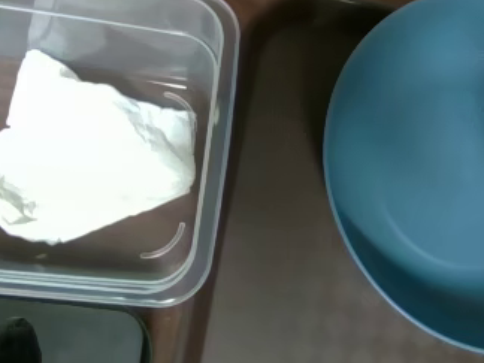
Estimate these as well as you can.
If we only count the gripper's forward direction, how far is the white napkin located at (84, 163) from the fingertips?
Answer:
16.8cm
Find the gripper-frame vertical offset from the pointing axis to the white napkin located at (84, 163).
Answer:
down 4.1cm
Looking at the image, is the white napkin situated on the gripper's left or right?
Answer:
left
